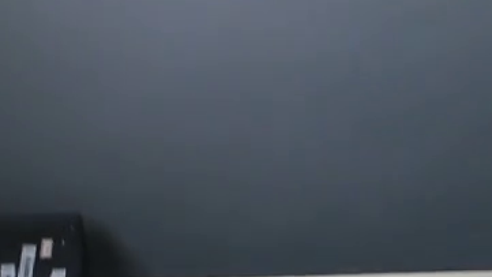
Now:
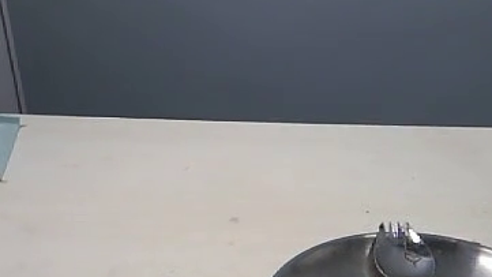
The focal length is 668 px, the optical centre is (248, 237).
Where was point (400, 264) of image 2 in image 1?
out of view
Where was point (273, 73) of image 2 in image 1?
[133, 144]
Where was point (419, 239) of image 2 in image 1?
out of view
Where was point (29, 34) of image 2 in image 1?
out of view
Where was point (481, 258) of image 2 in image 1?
out of view
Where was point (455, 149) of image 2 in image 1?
out of view
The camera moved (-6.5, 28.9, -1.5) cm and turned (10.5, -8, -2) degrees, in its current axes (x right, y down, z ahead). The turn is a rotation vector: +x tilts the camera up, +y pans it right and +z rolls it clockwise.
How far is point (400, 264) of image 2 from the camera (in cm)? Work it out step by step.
In image 1: out of view, so can't triangulate
Estimated depth ≈ 44.4 cm
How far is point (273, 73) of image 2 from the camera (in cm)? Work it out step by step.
In image 1: (133, 144)
Lens distortion: small
Corrected for the turn = (133, 144) rotated by (-10.5, 8, 2) degrees = (229, 265)
Parallax in y = 265 − 73 = 192 px
Pixels from centre = 265 − 237 = 28 px
Depth = (focal length × move down − pixels from centre × move ahead) / parallax = (668 × 28.9 − 28 × (-1.5)) / 192 = (19305.2 − (-42)) / 192 = 19347.2 / 192 = 100.8 cm
